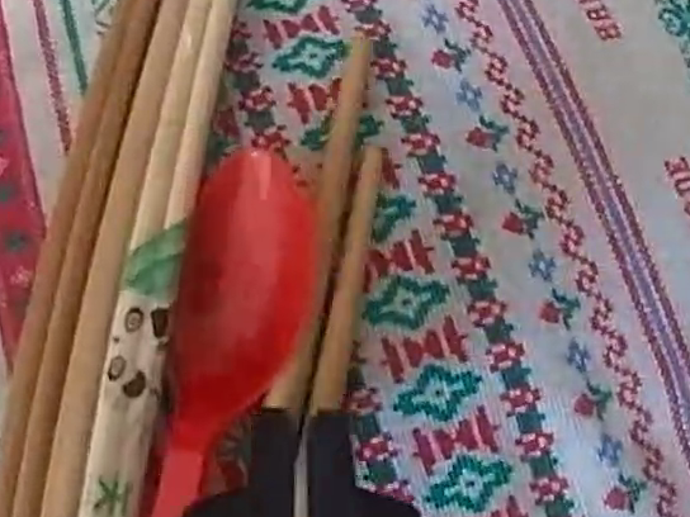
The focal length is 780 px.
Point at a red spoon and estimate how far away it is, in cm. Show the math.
Location: (239, 266)
Edges: (170, 352), (284, 370)
Size in the image = sqrt((284 - 170)^2 + (370 - 352)^2) = 115 px
True size: about 2.0 cm
Depth = focal length * true size / size in the image = 780 * 2.0 / 115 = 13.6 cm
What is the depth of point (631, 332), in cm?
14.4
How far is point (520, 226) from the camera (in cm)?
15.0
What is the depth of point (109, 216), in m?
0.14
